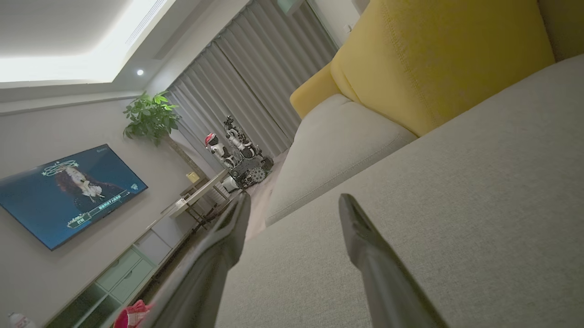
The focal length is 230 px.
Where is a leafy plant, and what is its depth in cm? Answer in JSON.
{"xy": [151, 114], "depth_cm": 318.5}
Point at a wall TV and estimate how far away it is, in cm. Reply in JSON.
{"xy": [68, 195], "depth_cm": 208.1}
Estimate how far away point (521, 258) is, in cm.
17.3
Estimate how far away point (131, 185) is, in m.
2.684
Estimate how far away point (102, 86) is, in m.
3.069
